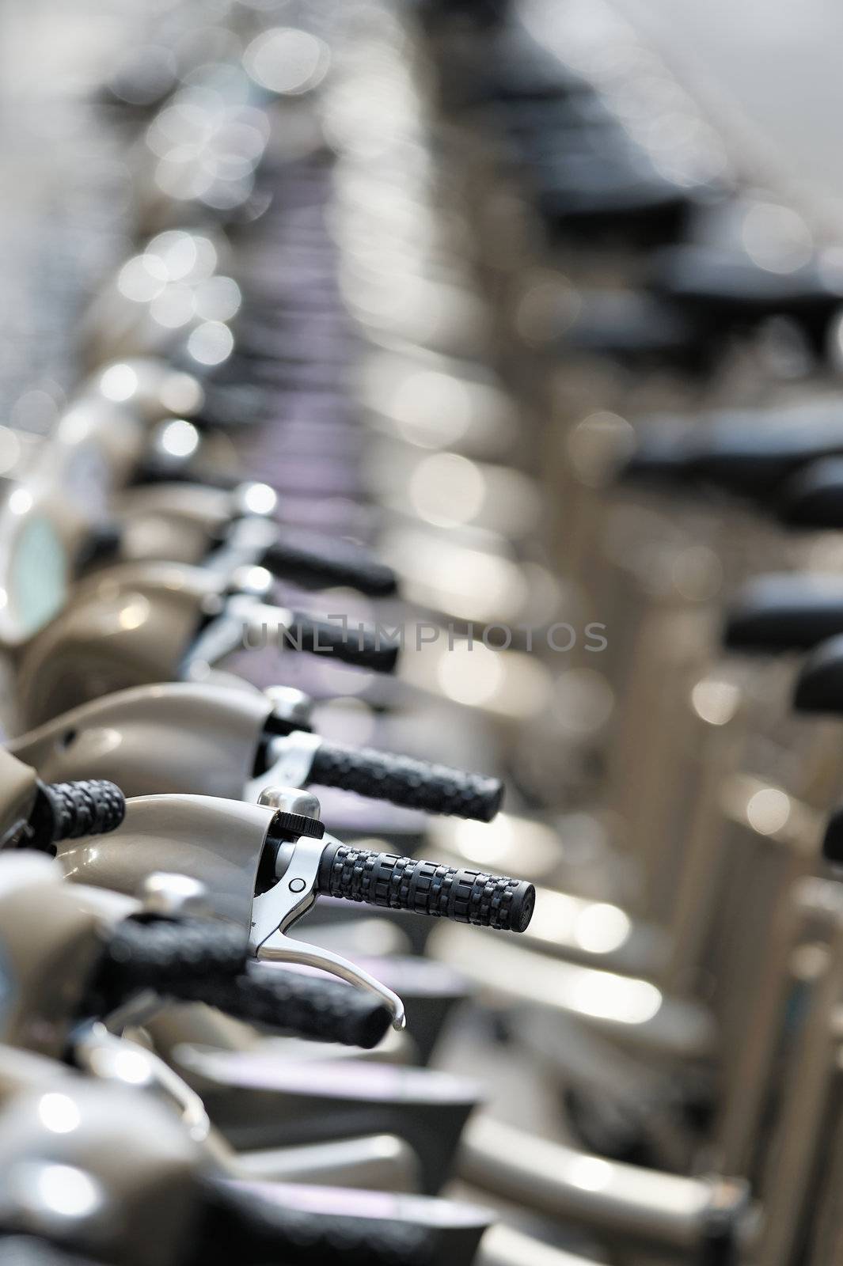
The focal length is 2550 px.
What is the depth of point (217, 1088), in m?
1.72
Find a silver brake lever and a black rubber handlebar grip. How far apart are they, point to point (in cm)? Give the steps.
Silver brake lever: pixel (293, 911), depth ≈ 134.3 cm
Black rubber handlebar grip: pixel (426, 888), depth ≈ 134.2 cm
Offset across the image ≈ 7.1 cm
Depth offset = 134.3 - 134.2 = 0.1 cm
Straight-line distance = √(offset across the image² + depth offset²) = √(7.1² + 0.1²) = 7.1 cm
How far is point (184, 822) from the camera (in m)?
1.38
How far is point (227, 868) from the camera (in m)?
1.36
